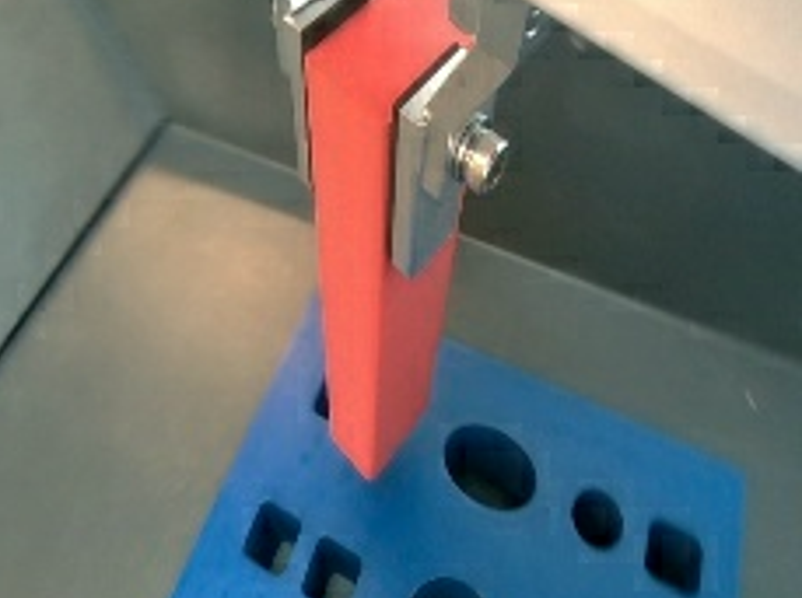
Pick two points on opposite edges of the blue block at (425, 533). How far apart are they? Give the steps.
Real size: about 24.9 cm
Opposite edges: (204, 533), (740, 533)
Size in the image = 740 - 204 = 536 px
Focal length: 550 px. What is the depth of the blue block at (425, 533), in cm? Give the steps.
Distance from the camera = focal length * real size / size in the image = 550 * 24.9 / 536 = 25.6 cm
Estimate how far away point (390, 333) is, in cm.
17.5
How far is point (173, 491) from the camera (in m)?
0.333
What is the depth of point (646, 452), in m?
0.264
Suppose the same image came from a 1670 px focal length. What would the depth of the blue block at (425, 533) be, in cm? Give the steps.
Distance from the camera = focal length * real size / size in the image = 1670 * 24.9 / 536 = 77.6 cm
